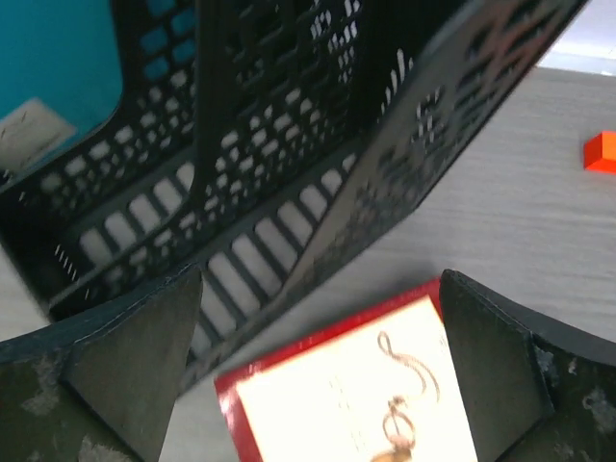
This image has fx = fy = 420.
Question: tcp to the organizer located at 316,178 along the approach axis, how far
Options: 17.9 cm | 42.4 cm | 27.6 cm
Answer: 17.9 cm

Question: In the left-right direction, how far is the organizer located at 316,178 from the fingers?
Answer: 0.6 cm left

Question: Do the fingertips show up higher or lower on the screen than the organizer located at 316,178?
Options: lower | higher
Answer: lower

